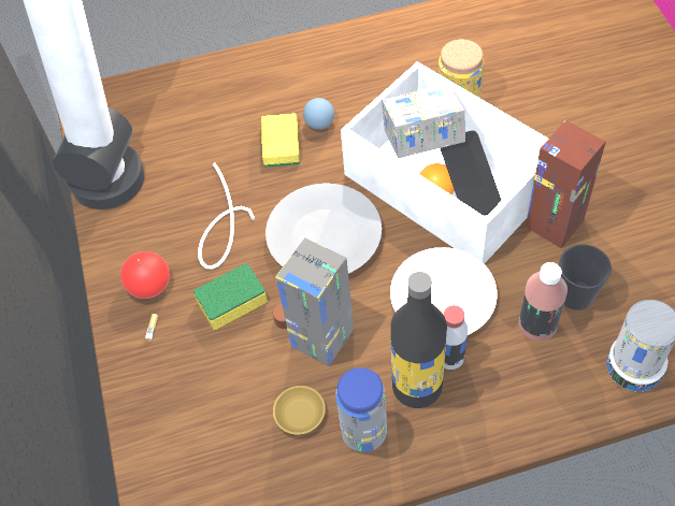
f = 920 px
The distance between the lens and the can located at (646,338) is 125 cm.
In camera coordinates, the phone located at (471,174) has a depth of 153 cm.
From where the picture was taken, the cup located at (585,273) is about 145 cm away.
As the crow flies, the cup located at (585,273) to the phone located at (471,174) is 25 cm.
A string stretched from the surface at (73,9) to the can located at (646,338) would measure 91 cm.
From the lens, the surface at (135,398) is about 141 cm away.
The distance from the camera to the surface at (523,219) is 154 cm.
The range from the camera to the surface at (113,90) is 177 cm.
